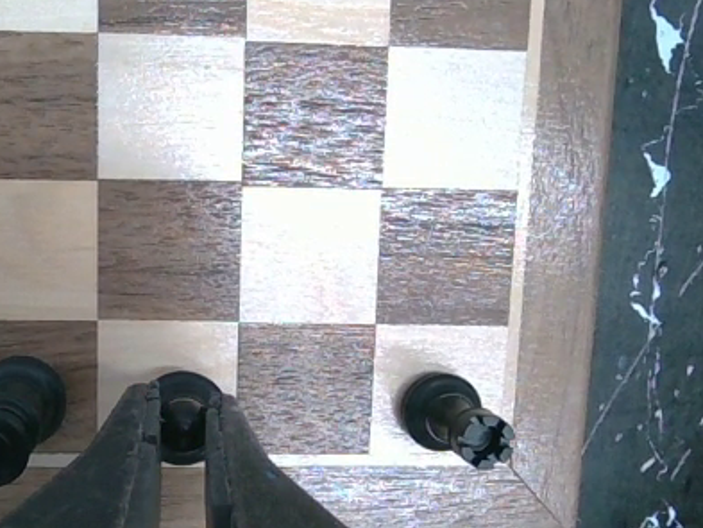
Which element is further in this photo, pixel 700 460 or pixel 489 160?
pixel 700 460

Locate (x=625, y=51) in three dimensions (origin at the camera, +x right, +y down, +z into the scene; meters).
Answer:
(0.067, -0.053, 0.216)

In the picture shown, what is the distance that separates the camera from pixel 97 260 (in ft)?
0.519

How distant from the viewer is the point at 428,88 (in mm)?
175

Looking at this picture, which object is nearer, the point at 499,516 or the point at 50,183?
the point at 50,183

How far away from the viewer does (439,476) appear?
18.2 centimetres

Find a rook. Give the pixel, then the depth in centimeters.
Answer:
(453, 416), 16.2 centimeters

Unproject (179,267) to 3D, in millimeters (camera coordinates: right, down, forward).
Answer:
(-37, 1, 163)

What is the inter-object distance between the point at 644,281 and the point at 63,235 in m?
0.151

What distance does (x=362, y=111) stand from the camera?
0.562ft

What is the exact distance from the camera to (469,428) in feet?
0.505

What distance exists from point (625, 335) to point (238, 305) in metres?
0.110

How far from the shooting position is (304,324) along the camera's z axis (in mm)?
171

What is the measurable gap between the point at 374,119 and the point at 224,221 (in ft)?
0.127

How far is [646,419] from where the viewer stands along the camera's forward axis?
22.4cm

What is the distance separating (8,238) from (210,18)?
62 millimetres

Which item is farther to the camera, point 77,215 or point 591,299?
point 591,299

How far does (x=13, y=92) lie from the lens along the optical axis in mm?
151
